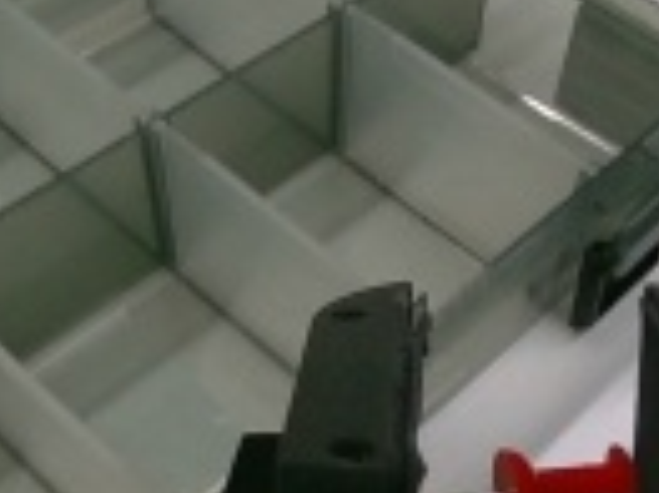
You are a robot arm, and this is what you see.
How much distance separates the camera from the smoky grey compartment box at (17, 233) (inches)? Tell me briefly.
Around 7.6 inches.
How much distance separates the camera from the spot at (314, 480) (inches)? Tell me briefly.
Around 2.6 inches.
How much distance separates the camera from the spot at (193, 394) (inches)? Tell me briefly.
Around 8.4 inches.
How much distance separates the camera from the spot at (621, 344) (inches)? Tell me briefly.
Around 8.8 inches.
